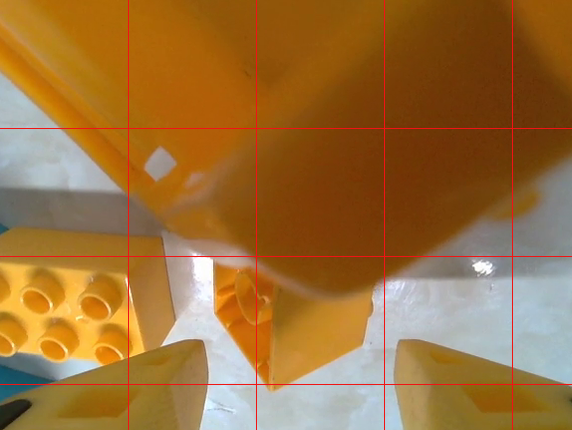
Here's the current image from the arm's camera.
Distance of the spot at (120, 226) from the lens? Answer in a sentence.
The depth is 115 millimeters.
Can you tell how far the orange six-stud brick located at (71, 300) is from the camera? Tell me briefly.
104 millimeters or so.
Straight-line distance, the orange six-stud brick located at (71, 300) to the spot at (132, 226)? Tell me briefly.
Estimated: 25 millimeters.
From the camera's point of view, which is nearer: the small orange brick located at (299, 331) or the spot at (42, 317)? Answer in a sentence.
It looks like the small orange brick located at (299, 331) is nearer.
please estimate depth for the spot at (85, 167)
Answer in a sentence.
I'd estimate 109 millimeters.
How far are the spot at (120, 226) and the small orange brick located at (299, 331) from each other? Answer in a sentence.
They're about 63 millimeters apart.
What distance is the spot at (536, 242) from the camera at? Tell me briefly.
Roughly 97 millimeters.
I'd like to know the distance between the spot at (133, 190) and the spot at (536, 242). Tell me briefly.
Around 95 millimeters.
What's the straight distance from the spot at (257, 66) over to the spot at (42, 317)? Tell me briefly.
About 89 millimeters apart.
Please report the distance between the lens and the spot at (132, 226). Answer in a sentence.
The spot at (132, 226) sits about 115 millimeters away.
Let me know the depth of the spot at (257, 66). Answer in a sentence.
The spot at (257, 66) sits about 89 millimeters away.
